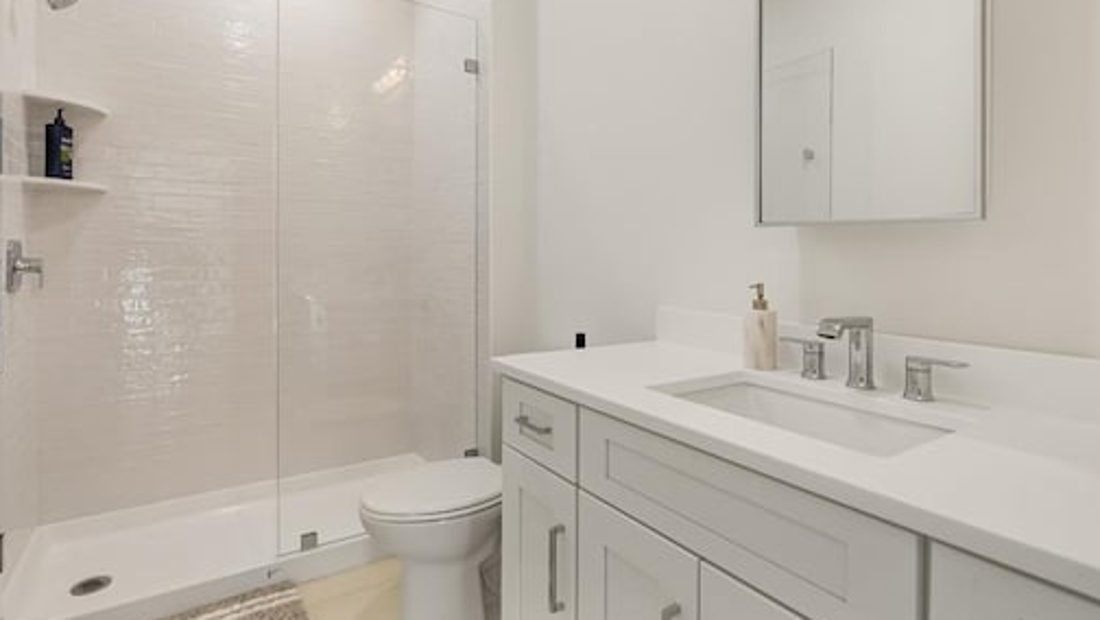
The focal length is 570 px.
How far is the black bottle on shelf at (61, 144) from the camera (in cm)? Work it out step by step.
Edge pixels: (60, 107), (59, 179)
Real span ≈ 26.9 cm
Span in the image = √((60 - 59)² + (179 - 107)²) = 72 px
Distance = focal length · real span / span in the image = 570 · 26.9 / 72 = 213.0 cm
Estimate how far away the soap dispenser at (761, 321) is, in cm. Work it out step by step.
Edge pixels: (761, 282), (761, 370)
Real span ≈ 20.3 cm
Span in the image = 370 - 282 = 88 px
Distance = focal length · real span / span in the image = 570 · 20.3 / 88 = 131.5 cm
